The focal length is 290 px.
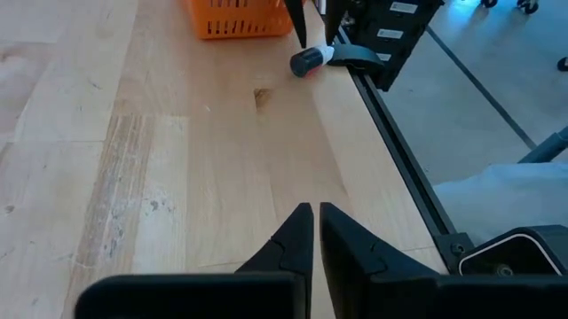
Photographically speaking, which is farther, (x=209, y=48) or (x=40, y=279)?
(x=209, y=48)

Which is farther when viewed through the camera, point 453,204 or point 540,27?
point 540,27

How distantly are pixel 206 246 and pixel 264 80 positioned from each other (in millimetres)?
144

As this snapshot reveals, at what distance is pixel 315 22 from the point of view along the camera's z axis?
0.312 m

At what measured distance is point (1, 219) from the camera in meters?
0.131

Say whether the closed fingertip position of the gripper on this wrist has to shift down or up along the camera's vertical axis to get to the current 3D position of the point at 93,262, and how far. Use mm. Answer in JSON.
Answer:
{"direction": "down", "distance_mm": 26}

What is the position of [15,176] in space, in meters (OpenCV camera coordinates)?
(-0.138, 0.007, 0.145)

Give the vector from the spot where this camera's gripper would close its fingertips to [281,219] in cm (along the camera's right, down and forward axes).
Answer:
(-1.3, 1.2, 5.0)

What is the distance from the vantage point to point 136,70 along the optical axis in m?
0.211

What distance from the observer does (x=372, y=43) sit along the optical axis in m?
0.487

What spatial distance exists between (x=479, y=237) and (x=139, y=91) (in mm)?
547

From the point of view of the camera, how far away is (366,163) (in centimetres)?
19.8

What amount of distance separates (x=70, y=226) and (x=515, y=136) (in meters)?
2.180

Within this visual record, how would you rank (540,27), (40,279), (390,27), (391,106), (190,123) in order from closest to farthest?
(40,279) < (190,123) < (390,27) < (391,106) < (540,27)

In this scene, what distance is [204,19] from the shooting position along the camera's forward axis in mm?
235

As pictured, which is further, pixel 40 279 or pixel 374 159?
pixel 374 159

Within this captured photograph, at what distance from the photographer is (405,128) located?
156.4 centimetres

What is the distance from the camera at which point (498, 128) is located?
1.739 m

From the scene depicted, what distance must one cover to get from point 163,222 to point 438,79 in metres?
2.222

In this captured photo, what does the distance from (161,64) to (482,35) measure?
3.269 metres

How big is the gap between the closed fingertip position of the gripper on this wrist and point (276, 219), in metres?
0.053

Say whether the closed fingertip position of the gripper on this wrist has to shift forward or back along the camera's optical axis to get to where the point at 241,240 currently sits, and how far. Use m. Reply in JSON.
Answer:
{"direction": "forward", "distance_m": 0.038}

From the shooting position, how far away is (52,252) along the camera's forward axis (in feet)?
0.417

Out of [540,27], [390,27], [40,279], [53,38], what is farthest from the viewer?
[540,27]

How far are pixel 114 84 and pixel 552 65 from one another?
135.76 inches

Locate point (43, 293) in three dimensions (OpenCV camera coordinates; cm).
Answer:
(-10.0, 5.4, 11.7)

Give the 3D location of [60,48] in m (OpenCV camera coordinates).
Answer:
(-0.167, -0.085, 0.210)
